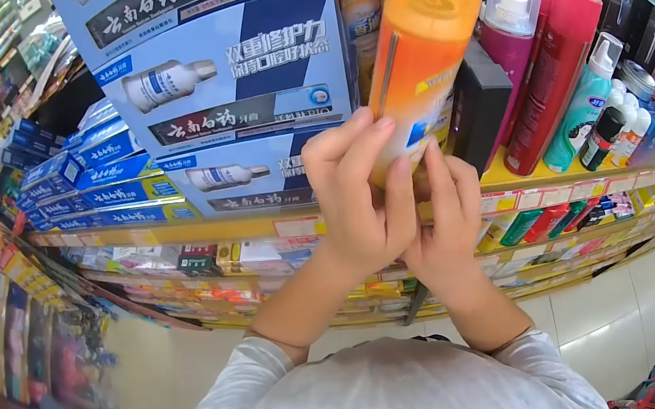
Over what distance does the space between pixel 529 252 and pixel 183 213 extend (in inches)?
27.69

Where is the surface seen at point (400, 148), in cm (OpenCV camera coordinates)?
(5.1, -4.0, 19.9)

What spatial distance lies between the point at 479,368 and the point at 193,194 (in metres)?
0.404

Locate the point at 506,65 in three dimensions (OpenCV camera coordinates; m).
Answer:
(0.166, -0.131, 0.212)

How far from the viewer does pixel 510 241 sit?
0.539 meters

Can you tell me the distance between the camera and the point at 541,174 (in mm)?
331

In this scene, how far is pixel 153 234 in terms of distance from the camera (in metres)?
0.432

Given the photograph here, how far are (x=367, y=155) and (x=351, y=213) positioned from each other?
4.2cm

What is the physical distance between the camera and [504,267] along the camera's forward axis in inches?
27.60

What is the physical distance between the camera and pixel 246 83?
22.5 cm

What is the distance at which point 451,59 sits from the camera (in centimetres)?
14.0

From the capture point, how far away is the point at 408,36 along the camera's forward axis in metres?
0.127

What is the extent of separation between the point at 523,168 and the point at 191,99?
401 mm

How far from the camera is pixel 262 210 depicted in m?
0.385

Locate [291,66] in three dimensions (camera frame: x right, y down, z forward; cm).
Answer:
(-3.1, -11.0, 21.3)

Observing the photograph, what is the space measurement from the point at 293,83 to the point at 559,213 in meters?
0.532

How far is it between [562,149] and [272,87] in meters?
0.376

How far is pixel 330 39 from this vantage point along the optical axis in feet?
0.633
